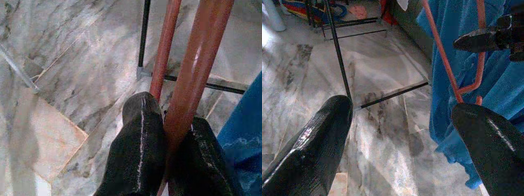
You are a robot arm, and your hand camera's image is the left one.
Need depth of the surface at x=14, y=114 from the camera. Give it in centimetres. Roughly 79.5 centimetres.
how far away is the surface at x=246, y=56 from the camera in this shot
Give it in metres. Close to 0.859 metres.
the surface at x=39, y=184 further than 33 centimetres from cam Yes
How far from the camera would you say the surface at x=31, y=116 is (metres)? Somewhere near 0.792 metres.
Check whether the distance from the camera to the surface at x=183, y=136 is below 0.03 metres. No
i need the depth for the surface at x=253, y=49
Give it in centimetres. About 87.0 centimetres.
